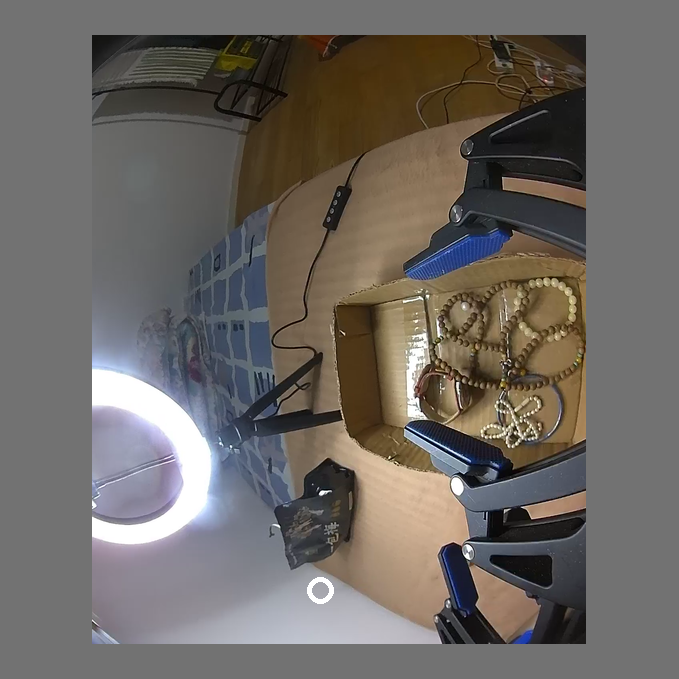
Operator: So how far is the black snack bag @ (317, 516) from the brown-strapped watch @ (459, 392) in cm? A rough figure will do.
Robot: 32 centimeters
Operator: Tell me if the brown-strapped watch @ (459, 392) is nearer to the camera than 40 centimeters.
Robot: yep
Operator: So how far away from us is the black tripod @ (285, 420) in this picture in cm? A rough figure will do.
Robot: 31 centimeters
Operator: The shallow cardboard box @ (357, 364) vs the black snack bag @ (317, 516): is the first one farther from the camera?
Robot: nope
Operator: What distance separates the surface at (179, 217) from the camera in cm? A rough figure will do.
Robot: 113 centimeters
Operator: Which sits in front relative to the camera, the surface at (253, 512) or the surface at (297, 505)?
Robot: the surface at (297, 505)
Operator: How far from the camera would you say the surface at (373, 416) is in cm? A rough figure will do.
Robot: 30 centimeters
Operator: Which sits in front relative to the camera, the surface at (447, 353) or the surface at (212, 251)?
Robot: the surface at (447, 353)
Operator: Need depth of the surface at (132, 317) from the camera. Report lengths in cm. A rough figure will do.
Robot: 100 centimeters
